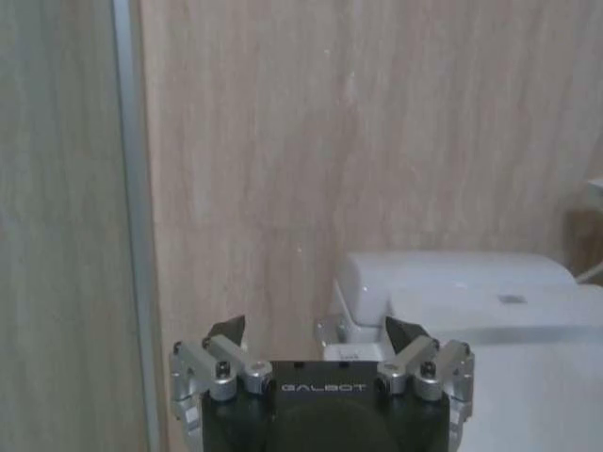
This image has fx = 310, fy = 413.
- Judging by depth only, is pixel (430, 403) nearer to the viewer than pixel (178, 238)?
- Yes.
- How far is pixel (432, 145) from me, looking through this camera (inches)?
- 25.9 inches.
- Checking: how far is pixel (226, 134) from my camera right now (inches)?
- 23.5 inches.
